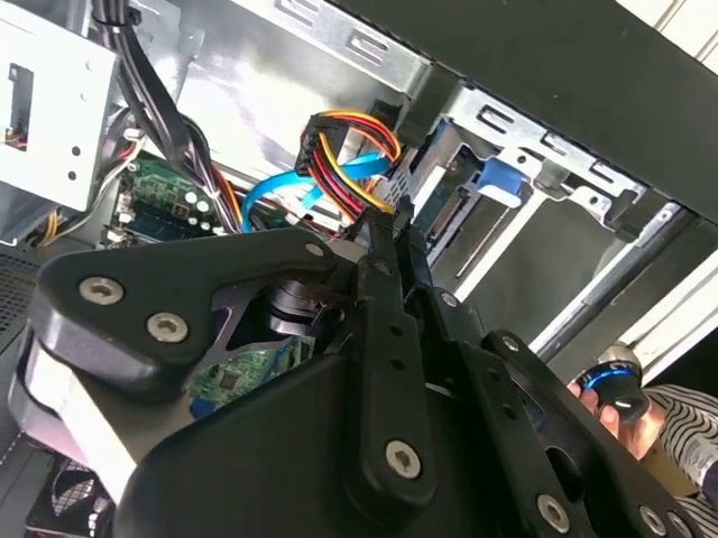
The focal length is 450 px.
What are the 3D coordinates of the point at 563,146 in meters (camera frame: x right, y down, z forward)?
(0.069, -0.040, 0.147)

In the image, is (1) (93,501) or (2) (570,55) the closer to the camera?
(2) (570,55)

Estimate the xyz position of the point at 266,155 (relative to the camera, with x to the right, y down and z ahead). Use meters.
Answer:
(-0.065, -0.081, 0.321)

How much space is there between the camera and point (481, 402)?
0.275 feet

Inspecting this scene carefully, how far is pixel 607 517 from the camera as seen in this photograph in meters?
0.081

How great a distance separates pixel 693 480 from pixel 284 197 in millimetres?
766

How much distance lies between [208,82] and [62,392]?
27.0 cm

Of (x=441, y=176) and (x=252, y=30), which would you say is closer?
(x=441, y=176)

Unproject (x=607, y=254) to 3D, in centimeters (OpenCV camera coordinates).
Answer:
(10.5, -0.5, 18.4)

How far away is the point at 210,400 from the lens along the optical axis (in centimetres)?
43.6

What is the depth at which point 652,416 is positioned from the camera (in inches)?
16.97

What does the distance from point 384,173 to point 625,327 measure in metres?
0.134

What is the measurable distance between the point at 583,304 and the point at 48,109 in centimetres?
21.2

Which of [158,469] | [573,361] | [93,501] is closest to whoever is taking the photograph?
[158,469]

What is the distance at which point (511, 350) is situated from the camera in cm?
11.5

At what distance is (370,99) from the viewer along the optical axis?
0.298m

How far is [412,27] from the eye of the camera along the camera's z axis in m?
0.123

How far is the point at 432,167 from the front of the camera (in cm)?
17.9

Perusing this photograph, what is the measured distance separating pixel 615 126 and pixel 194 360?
0.141 meters

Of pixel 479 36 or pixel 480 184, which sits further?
pixel 480 184

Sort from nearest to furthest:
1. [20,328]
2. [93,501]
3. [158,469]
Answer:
[158,469], [20,328], [93,501]

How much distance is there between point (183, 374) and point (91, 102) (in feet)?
0.384

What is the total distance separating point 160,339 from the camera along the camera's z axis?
6.8cm
